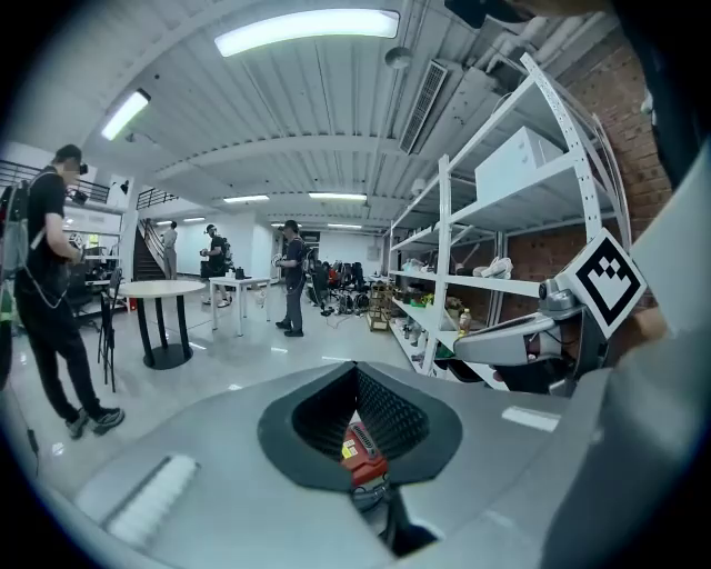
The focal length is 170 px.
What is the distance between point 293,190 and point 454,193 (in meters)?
3.660

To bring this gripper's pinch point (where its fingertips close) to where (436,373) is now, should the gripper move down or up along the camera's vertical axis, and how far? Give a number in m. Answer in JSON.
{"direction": "down", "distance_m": 0.606}

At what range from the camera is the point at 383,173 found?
2896mm

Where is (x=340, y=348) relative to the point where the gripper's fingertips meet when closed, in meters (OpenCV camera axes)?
(-0.198, 0.779, 1.898)

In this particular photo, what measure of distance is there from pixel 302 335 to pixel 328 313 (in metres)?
1.178

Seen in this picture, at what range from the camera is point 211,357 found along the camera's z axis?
1.331 metres

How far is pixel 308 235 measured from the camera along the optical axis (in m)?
4.865

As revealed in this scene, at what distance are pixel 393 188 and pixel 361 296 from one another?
2602 mm

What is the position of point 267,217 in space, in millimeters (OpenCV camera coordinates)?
(-2700, -1977, 4593)

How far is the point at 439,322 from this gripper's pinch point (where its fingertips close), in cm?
121.2

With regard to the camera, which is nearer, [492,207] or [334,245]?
[492,207]

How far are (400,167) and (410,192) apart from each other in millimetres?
1058

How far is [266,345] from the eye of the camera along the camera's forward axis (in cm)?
184.0

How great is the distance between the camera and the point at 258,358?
152.7 cm

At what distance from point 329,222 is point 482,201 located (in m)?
4.477

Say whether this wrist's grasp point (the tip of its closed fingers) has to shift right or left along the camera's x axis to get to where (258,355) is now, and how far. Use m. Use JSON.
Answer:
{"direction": "left", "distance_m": 1.065}

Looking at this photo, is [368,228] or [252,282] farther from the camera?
[368,228]

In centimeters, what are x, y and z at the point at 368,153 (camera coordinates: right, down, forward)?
(20.4, -208.6, 233.8)

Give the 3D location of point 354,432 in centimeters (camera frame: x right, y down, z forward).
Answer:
(-0.3, 52.6, 46.7)

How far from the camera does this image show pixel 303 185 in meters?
3.443

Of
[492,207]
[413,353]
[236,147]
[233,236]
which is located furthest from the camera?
[233,236]

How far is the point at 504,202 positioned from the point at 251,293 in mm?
5605

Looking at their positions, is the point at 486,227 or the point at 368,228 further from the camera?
the point at 368,228

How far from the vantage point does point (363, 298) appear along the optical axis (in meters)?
3.923

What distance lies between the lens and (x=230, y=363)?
132.3cm

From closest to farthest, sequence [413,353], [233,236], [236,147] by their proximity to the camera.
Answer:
[413,353]
[236,147]
[233,236]

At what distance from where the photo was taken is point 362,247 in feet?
16.430
